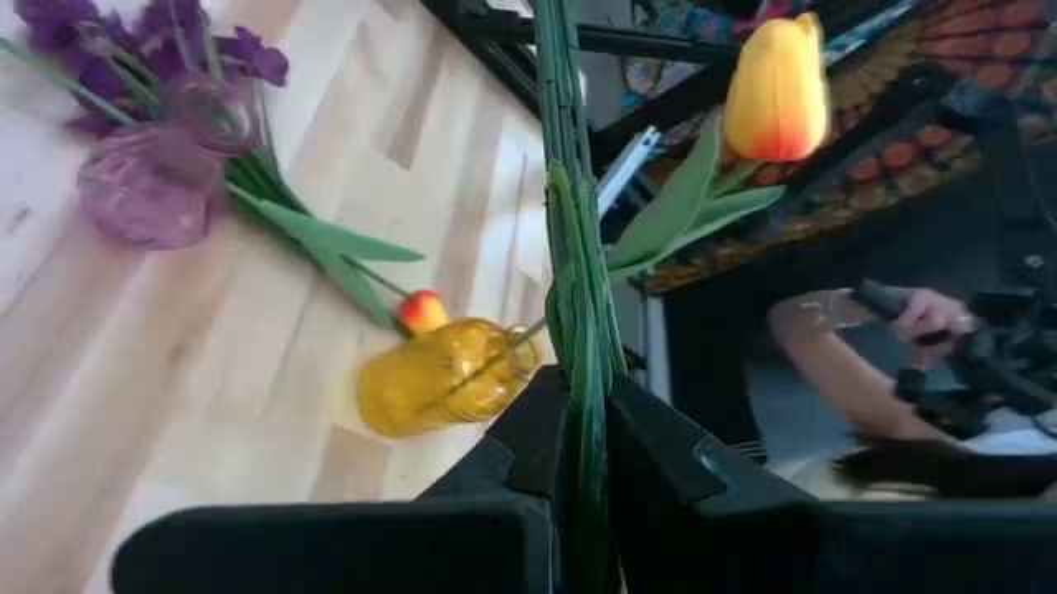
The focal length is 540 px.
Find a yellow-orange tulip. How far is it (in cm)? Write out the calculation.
Location: (777, 116)
Opposite edges: (730, 87), (826, 87)
Span in pixels = 826 − 730 = 96 px
True span ≈ 2.9 cm
Distance from the camera = focal length × true span ÷ span in pixels = 540 × 2.9 ÷ 96 = 16.3 cm
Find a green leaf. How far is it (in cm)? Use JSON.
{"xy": [663, 221], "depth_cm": 22.0}
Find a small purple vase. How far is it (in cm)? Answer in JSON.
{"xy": [152, 170], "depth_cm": 22.7}
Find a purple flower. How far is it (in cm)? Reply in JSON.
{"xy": [258, 60], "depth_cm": 35.4}
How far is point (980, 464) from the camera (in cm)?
69.3
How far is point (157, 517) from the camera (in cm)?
25.5
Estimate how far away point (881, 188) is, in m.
2.072
